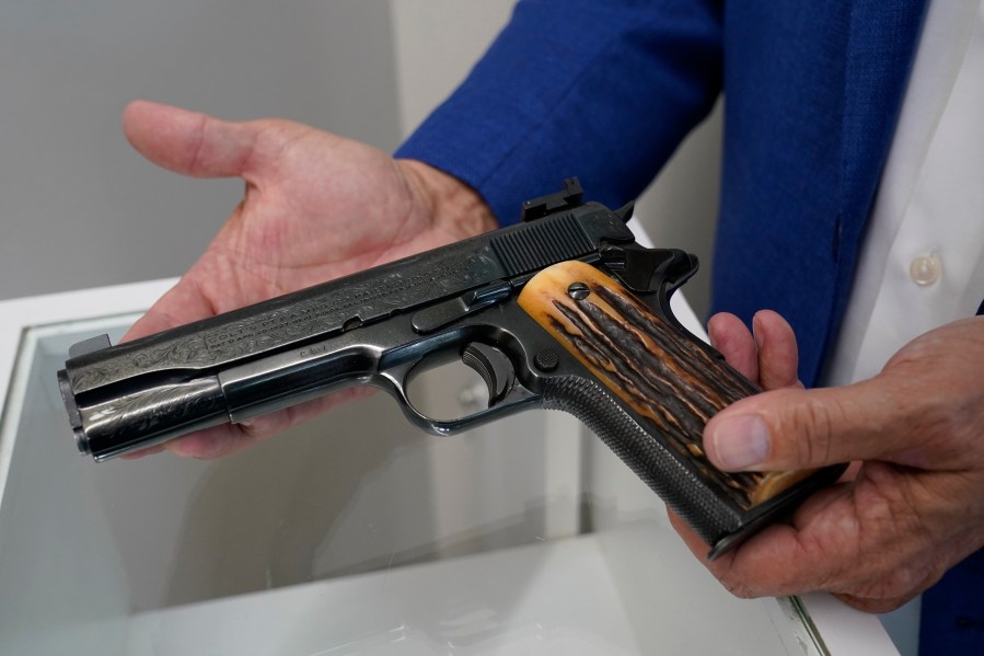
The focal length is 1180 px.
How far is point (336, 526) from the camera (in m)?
0.43
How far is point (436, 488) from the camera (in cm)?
44.4
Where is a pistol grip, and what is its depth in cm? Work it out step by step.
Pixel: (655, 400)
Endpoints: (543, 271), (762, 522)
Size in the image = sqrt((762 - 543)^2 + (522 - 271)^2) = 333 px
Physical size: about 9.9 cm
Distance from the camera = focal length * physical size / size in the image = 1180 * 9.9 / 333 = 35.1 cm
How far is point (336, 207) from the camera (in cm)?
45.4
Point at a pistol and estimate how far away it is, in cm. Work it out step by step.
Pixel: (474, 315)
Endpoints: (74, 348), (841, 469)
Size in the image = sqrt((841 - 74)^2 + (469 - 348)^2) = 776 px
Physical size: about 24.4 cm
Distance from the camera = focal length * physical size / size in the image = 1180 * 24.4 / 776 = 37.1 cm
